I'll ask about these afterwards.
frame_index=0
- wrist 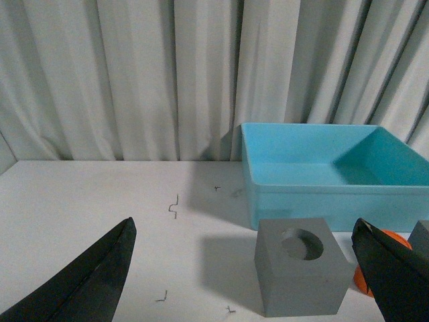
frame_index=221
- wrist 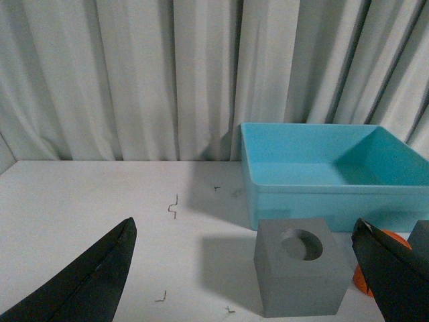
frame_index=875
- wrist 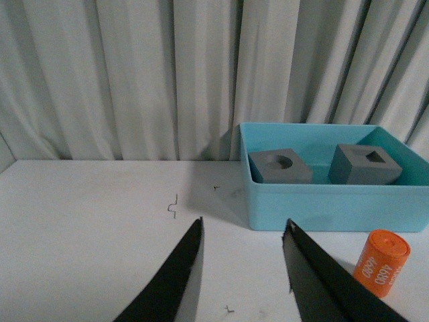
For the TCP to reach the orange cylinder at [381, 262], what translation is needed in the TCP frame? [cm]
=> Right: 19.3 centimetres, down: 19.2 centimetres, forward: 14.0 centimetres.
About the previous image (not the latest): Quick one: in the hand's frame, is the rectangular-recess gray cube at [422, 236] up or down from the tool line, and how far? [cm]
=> Down: 19.6 centimetres.
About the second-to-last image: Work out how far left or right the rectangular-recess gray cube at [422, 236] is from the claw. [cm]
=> Right: 27.6 centimetres.
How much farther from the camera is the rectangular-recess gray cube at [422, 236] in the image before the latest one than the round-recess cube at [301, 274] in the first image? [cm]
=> 7.5 centimetres.
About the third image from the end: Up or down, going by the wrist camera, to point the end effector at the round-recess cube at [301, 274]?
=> Down.
